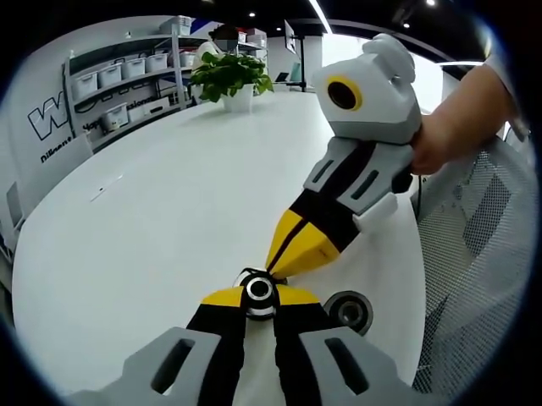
What depth does the camera see pixel (218,220) at in inches? Just the number. Answer: 8
Could you estimate how far pixel (248,267) is from the camera in inches? Just the number. Answer: 6
What is the distance between pixel (163,96) and pixel (153,305), measured point to point in inches? Just the number. Answer: 120
How far does pixel (372,151) lie from the point of view of this shot in inches? Just the number. Answer: 4
10 in — is pixel (153,305) closer than that to the camera? True or false? Answer: true
